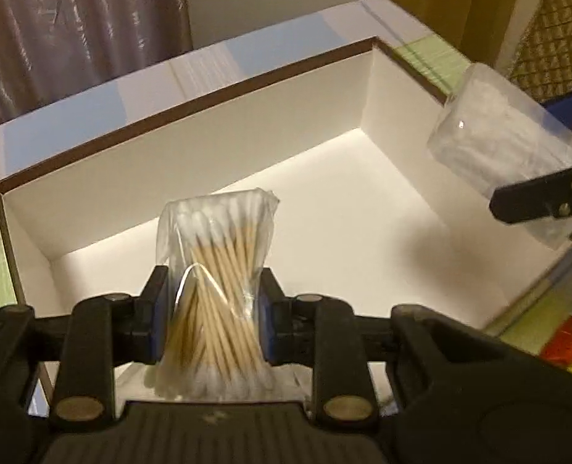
<question>Point to the open box, then give the depth in cm. Write 'none' for anything that's not in the picture.</question>
<answer>column 354, row 168, 44.8 cm</answer>
<question>Give the depth of pixel column 427, row 435 relative to the camera. Tell me briefly.</question>
<answer>Pixel column 427, row 435 sits about 5.9 cm away.</answer>
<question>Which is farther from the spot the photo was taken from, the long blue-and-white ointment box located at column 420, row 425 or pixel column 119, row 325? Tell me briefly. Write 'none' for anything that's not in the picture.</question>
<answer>none</answer>
